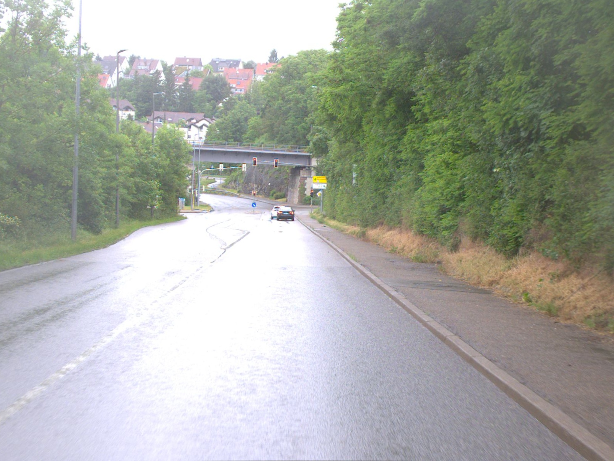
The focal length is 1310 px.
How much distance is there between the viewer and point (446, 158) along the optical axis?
41072 millimetres

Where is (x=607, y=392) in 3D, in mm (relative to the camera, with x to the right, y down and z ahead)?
(2466, 1318, 10814)

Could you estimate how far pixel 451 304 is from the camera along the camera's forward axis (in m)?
20.1

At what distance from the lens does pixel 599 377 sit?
39.1 ft

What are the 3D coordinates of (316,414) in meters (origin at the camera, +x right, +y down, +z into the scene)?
(0.07, 1.38, 9.96)

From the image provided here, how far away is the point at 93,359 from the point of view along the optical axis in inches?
515

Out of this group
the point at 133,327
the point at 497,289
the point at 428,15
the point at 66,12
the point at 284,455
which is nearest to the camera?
the point at 284,455

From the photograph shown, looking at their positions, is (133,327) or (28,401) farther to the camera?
(133,327)

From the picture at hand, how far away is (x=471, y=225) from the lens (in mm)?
34902

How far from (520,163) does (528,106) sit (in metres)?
2.86

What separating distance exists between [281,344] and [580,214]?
9.15m

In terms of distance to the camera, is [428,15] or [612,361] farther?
[428,15]

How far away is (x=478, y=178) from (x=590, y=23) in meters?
12.8

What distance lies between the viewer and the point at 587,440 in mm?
8381

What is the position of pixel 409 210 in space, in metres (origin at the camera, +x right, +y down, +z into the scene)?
(4.06, -0.77, 52.17)

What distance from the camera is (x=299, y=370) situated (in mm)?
12293

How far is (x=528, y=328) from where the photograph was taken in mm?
16817

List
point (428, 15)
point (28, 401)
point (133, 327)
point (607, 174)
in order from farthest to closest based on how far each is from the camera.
point (428, 15) > point (607, 174) > point (133, 327) > point (28, 401)

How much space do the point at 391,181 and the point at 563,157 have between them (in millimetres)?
40118

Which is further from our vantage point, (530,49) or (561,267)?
(530,49)

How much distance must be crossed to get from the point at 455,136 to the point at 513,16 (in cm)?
1067

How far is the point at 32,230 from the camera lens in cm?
4308

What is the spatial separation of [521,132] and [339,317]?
32.2 feet
